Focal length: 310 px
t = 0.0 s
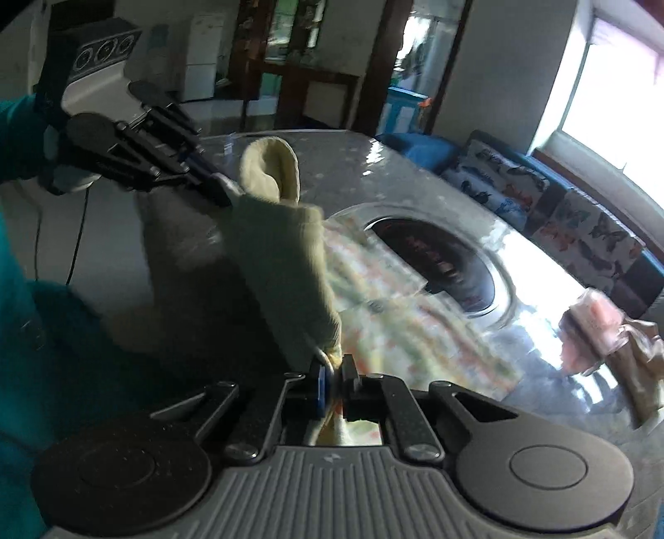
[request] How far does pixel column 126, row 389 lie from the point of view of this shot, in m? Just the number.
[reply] 0.222
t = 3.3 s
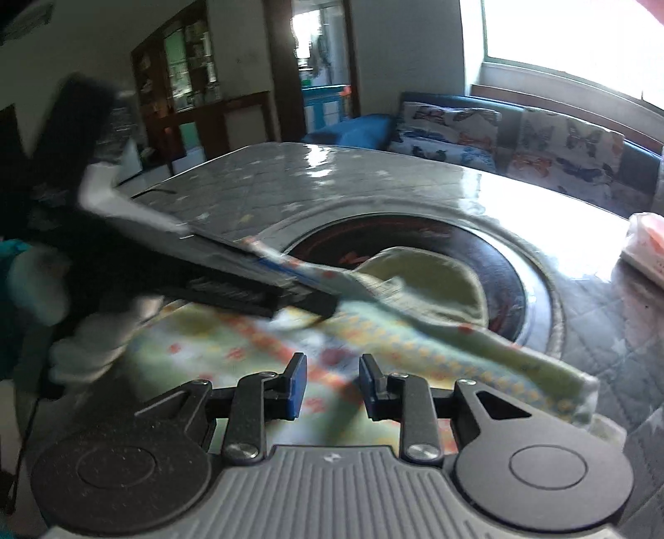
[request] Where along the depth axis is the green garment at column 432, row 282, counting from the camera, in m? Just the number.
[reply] 0.228
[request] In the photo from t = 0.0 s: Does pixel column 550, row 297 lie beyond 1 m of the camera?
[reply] no
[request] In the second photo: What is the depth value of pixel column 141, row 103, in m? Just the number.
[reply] 3.482
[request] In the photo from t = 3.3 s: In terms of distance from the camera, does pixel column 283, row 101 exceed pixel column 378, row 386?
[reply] yes
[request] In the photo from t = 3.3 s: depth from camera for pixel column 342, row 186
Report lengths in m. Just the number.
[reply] 0.432
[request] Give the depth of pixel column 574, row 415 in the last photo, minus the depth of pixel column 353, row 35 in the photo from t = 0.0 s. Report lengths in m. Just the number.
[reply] -2.128
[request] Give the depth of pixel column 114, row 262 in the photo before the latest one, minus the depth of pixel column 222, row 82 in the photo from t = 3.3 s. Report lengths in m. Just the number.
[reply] -2.173
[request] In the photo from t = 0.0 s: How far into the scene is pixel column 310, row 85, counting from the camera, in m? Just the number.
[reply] 2.830
